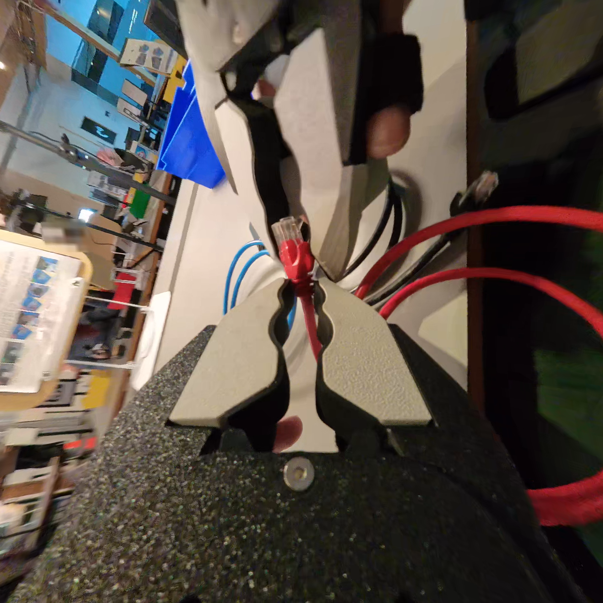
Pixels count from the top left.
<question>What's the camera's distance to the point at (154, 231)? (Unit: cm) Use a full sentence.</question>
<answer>Measured from the camera, the point at (154, 231) is 171 centimetres away.</answer>
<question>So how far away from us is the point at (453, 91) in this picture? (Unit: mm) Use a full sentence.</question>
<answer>The range from the camera to the point at (453, 91) is 177 millimetres.</answer>
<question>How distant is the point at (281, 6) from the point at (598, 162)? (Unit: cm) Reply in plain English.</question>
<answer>Straight-line distance, the point at (598, 162) to the point at (281, 6): 25 centimetres.</answer>
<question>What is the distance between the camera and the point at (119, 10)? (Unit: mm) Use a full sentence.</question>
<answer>Measured from the camera, the point at (119, 10) is 4939 millimetres away.</answer>
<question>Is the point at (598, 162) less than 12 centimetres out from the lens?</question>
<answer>No</answer>
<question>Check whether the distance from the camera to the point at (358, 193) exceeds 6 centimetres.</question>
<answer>Yes</answer>
